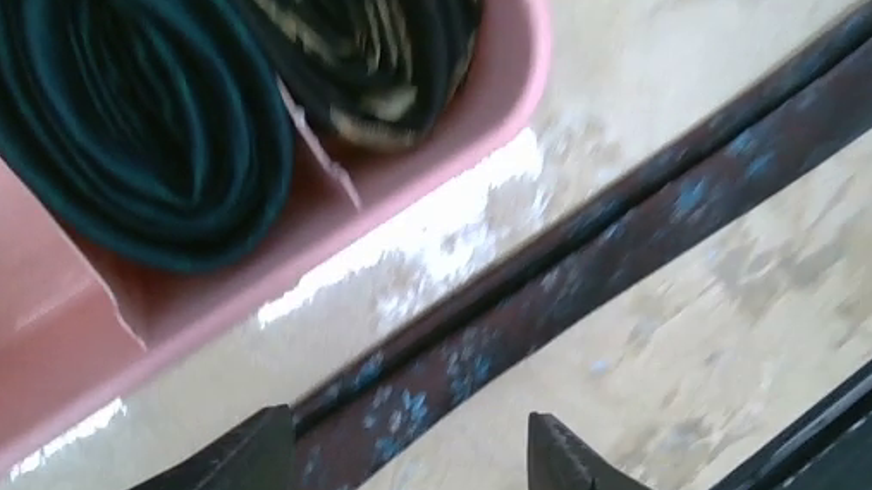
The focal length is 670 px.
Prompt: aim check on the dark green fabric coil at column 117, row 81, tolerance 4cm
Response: Nope.

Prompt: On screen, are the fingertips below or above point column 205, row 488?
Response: Above.

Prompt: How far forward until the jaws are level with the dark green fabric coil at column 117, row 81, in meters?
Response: 0.06

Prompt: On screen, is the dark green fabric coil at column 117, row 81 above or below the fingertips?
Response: Above.

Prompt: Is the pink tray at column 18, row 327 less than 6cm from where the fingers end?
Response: Nope.

